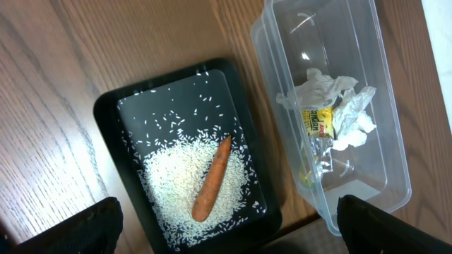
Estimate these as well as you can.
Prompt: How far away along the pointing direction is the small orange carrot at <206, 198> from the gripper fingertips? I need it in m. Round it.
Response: 0.18 meters

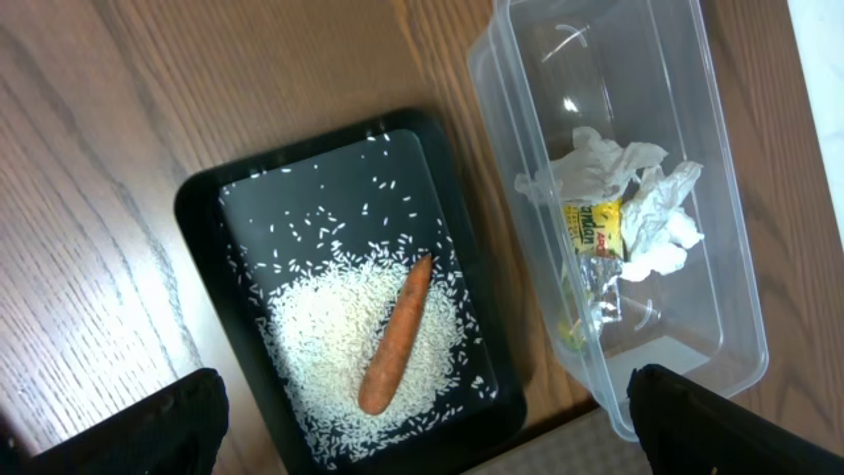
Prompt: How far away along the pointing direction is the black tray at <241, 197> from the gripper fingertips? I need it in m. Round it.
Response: 0.23 meters

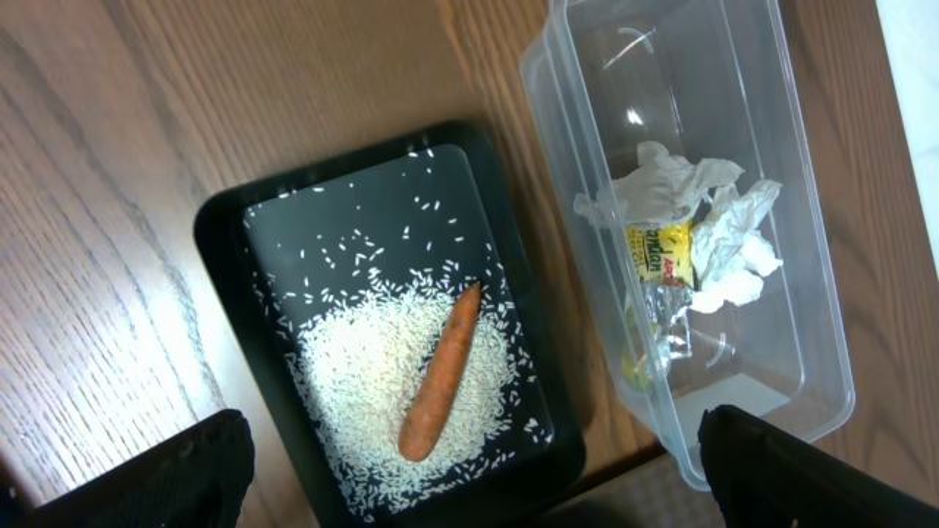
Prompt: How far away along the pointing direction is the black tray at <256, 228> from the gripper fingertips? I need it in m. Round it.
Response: 0.22 meters

